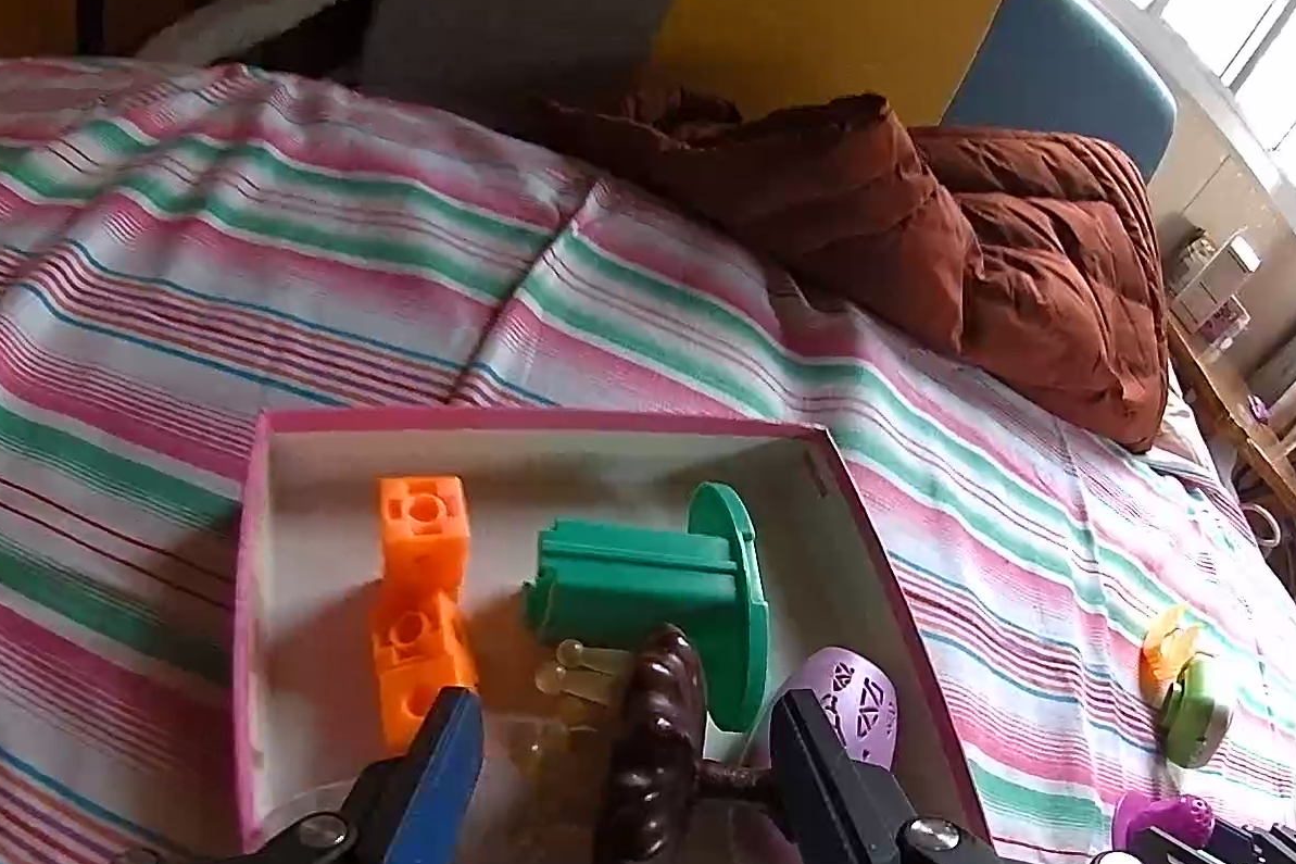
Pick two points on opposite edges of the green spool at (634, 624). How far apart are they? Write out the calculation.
Physical span ≈ 5.9 cm
Opposite edges: (545, 640), (766, 601)
Apparent span = sqrt((766 - 545)^2 + (640 - 601)^2) = 224 px
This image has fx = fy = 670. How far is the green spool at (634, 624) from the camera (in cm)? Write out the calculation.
Depth = focal length * physical span / apparent span = 670 * 5.9 / 224 = 17.6 cm
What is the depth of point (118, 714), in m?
0.134
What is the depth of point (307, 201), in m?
0.255
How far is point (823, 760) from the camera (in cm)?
9.3
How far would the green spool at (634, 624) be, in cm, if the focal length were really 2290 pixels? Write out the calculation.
Depth = focal length * physical span / apparent span = 2290 * 5.9 / 224 = 60.3 cm
